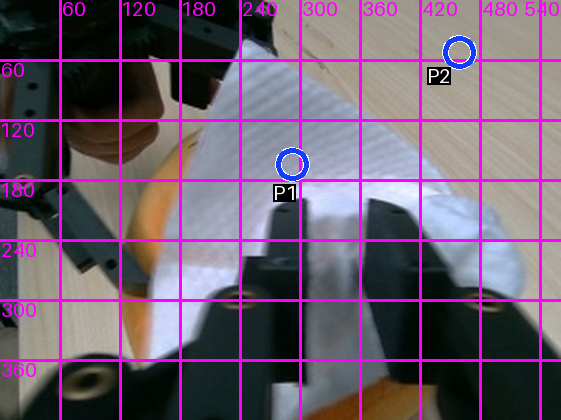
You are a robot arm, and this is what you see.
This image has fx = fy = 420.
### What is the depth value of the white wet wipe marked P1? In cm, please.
Around 11.6 centimetres.

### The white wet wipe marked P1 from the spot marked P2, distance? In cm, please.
Around 30.7 centimetres.

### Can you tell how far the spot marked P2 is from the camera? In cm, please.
Around 35.3 centimetres.

